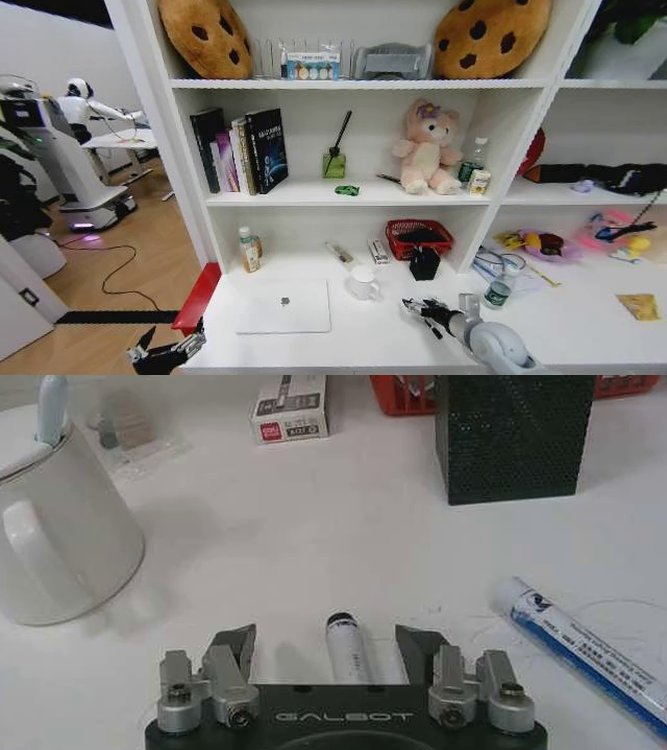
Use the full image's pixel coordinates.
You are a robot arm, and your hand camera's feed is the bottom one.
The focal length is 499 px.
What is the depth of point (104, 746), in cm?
21.6
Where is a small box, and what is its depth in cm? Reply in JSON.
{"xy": [293, 409], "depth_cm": 37.9}
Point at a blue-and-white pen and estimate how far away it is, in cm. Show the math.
Location: (608, 666)
Opposite edges: (596, 683), (620, 652)
Span in pixels = sqrt((620 - 596)^2 + (683 - 652)^2) = 39 px
Real span ≈ 1.6 cm
Depth = focal length * real span / span in pixels = 499 * 1.6 / 39 = 20.5 cm
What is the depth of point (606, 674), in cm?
18.5
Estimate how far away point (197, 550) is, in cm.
30.7
